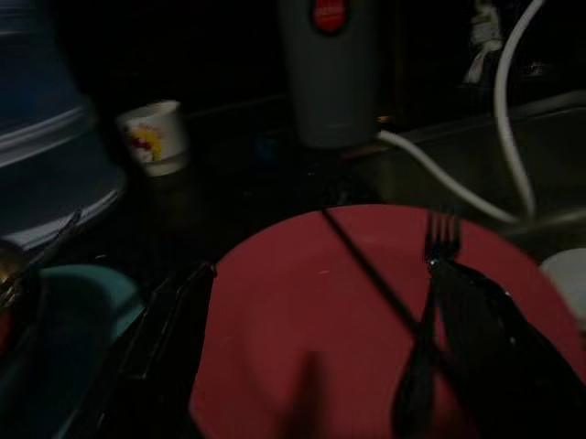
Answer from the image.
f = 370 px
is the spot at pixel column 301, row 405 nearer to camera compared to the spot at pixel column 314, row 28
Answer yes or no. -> yes
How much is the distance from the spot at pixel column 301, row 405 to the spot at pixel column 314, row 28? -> approx. 372 mm
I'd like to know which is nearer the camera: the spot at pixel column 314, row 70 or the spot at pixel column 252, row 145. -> the spot at pixel column 314, row 70
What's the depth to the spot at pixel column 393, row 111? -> approx. 540 mm
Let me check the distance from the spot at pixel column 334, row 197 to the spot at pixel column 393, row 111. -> approx. 234 mm
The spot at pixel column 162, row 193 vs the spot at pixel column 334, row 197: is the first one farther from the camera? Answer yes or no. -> yes
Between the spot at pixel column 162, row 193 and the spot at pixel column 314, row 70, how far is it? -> approx. 235 mm
